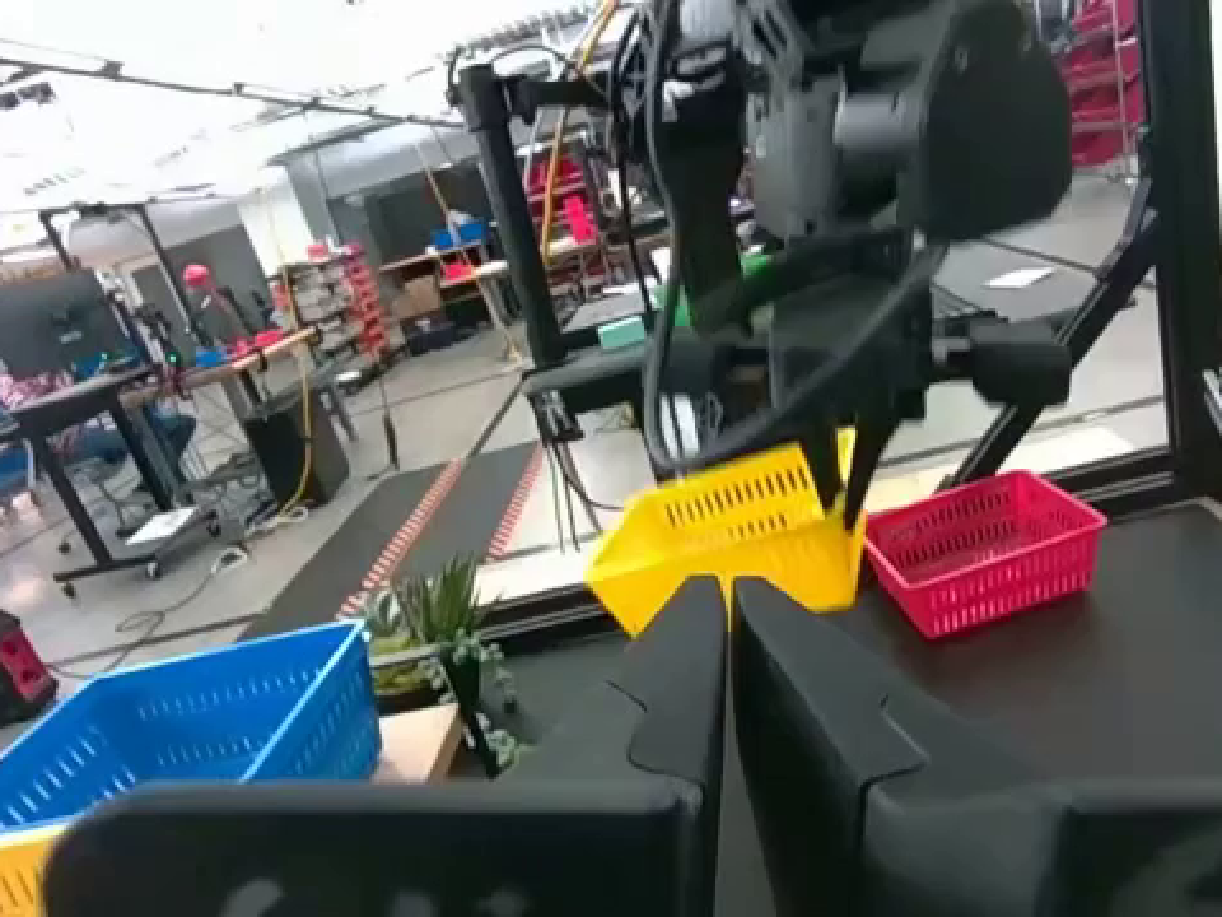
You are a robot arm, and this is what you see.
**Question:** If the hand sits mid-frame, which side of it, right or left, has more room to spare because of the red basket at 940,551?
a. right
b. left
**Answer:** b.

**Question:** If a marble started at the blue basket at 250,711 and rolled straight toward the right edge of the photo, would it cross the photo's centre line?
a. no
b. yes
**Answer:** b.

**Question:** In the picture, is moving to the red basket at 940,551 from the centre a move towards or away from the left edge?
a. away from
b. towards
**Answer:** a.

